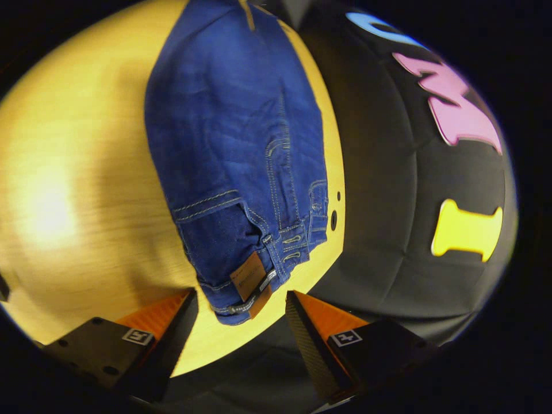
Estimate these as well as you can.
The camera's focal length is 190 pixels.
<question>depth from camera for the spot at pixel (336,171)
I need it in mm. Answer in JSON.</question>
<answer>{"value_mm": 500}</answer>
<question>Is the distance from the camera to the spot at pixel (390,169) smaller than the distance from the camera to the spot at pixel (361,180)? Answer in JSON.</question>
<answer>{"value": true}</answer>
<question>How far from the camera would you say the spot at pixel (357,200) is (mm)? Answer in JSON.</question>
<answer>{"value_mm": 560}</answer>
<question>What is the range offset of the spot at pixel (349,223) behind the spot at pixel (305,134) (mm)? Answer in JSON.</question>
<answer>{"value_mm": 289}</answer>
<question>Range to the spot at pixel (381,266) (mm)? Answer in JSON.</question>
<answer>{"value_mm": 518}</answer>
<question>If I drew a straight line from the spot at pixel (390,169) to the spot at pixel (381,266), how long would it be (mm)? Answer in JSON.</question>
<answer>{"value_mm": 347}</answer>
